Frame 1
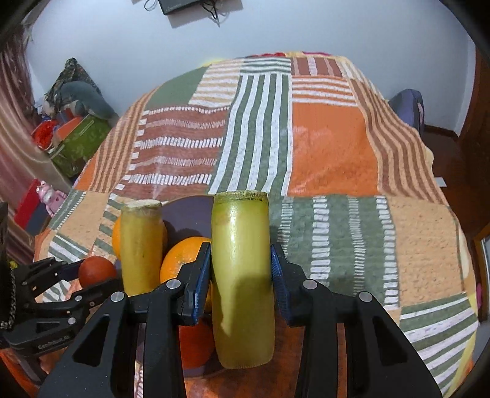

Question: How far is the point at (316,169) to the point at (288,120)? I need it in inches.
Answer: 3.8 in

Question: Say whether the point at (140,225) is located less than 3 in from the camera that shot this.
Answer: no

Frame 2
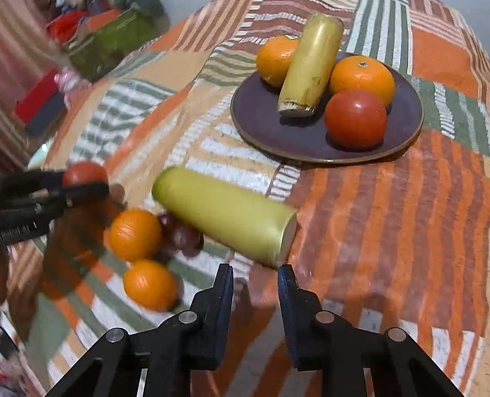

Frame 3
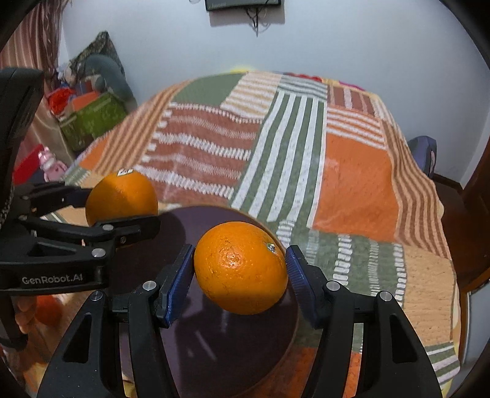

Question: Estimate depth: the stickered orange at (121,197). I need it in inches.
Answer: 4.7 in

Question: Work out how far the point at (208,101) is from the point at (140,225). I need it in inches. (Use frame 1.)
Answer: 11.3 in

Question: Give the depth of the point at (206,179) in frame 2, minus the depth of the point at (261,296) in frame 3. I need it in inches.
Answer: 2.7 in

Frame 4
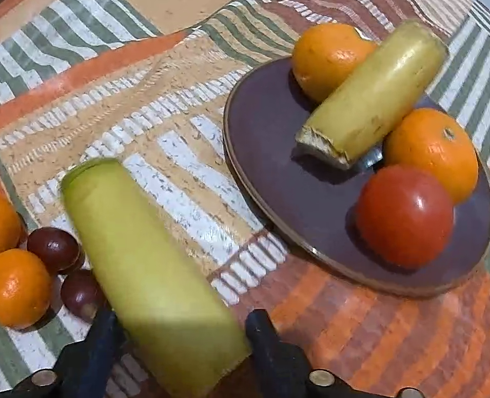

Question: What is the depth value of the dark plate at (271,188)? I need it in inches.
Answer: 6.3 in

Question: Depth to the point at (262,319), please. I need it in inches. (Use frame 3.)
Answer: 4.8 in

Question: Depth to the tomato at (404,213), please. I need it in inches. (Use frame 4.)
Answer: 5.0 in

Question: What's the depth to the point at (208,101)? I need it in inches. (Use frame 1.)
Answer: 12.6 in

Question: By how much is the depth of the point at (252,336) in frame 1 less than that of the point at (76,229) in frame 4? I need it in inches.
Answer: 1.3 in

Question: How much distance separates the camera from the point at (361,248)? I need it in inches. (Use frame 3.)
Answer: 6.2 in

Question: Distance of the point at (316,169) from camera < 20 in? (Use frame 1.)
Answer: yes

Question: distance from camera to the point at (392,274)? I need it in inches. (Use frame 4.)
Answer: 5.5 in

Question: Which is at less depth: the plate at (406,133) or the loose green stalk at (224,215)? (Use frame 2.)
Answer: the loose green stalk

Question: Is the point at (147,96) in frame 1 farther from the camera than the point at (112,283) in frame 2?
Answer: yes

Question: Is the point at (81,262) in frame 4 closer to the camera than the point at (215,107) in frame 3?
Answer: yes

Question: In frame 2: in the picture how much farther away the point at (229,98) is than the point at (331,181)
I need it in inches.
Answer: 3.7 in

